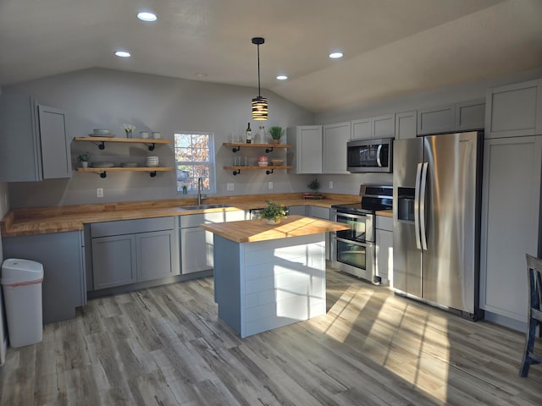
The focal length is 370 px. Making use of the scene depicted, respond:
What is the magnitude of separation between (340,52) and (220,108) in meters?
2.12

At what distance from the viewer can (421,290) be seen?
3816 millimetres

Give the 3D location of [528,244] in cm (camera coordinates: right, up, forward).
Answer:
(212, -35, 308)

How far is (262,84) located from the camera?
554 centimetres

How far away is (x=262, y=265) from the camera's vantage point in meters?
3.19

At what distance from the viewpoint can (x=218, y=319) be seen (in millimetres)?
3551

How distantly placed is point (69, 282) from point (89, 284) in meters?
0.52

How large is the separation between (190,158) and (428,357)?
389cm

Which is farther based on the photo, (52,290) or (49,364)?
(52,290)

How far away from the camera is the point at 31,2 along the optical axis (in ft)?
7.38

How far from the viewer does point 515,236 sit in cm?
316

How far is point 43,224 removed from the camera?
3.59 m

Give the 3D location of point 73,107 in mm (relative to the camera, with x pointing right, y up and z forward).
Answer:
(-2339, 1127, 4418)

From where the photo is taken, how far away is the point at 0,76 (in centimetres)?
357

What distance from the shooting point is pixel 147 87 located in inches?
192

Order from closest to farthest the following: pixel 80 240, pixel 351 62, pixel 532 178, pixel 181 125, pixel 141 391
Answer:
pixel 141 391 → pixel 532 178 → pixel 80 240 → pixel 351 62 → pixel 181 125

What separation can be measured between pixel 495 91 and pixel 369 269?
2343mm

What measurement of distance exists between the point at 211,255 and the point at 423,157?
9.13 ft

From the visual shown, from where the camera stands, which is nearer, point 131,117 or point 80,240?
point 80,240

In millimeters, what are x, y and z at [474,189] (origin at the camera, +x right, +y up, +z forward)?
(1806, 124, 3312)

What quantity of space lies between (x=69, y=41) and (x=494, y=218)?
401 cm

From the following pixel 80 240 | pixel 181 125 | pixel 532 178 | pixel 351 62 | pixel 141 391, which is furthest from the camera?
pixel 181 125

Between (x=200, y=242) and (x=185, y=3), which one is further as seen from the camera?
(x=200, y=242)
